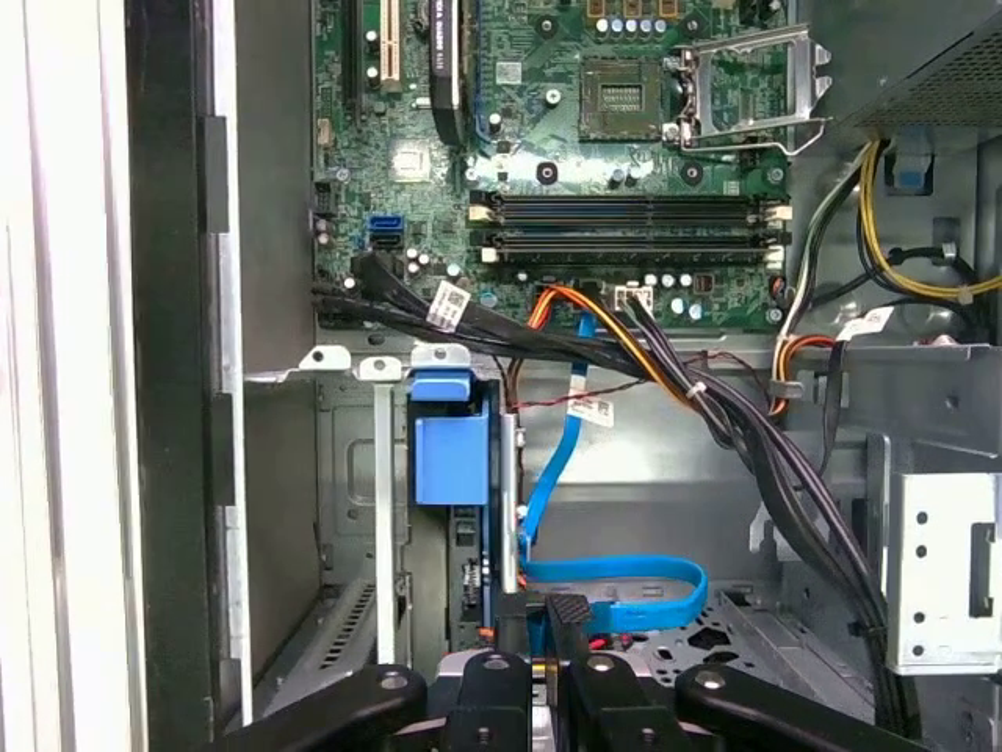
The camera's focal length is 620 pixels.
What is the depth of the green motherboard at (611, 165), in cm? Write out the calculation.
Physical span: about 24.7 cm
Opposite edges: (313, 165), (788, 165)
Span in the image = 788 - 313 = 475 px
Distance from the camera = focal length * physical span / span in the image = 620 * 24.7 / 475 = 32.2 cm
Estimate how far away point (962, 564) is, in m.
0.183
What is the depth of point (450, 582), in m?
0.195
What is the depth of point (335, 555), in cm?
33.9
